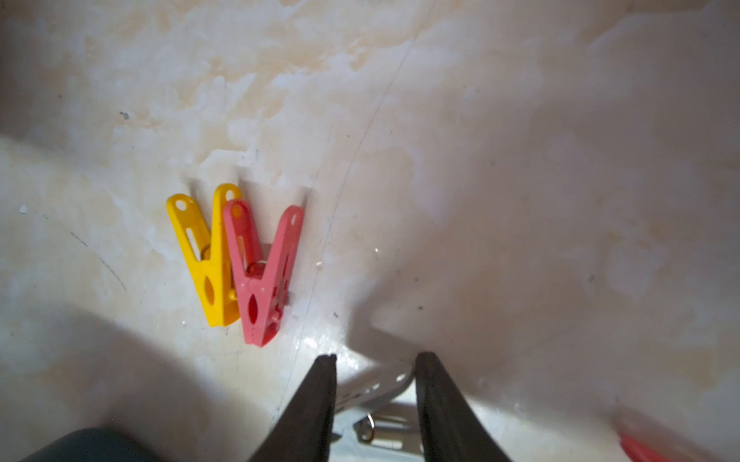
The lateral offset of the grey clothespin near [379, 385] from the gripper fingertips is 0.2 cm to the left.
From the hand camera's perspective, the grey clothespin near [379, 385] is offset from the gripper centerline by 1.2 cm down.
The camera is separated from the grey clothespin near [379, 385] by 10.5 cm.
